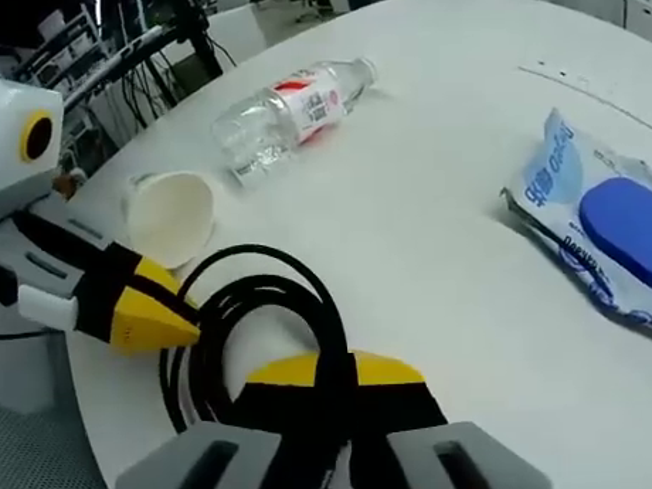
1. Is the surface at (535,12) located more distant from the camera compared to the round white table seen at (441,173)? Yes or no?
Yes.
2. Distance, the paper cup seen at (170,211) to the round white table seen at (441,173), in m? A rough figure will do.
My estimate is 0.19 m.
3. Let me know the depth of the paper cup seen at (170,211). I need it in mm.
Roughly 190 mm from the viewpoint.
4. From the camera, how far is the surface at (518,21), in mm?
Estimated at 357 mm.
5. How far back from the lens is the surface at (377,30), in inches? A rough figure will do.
Around 17 in.
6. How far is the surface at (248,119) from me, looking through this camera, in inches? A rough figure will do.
Estimated at 9 in.
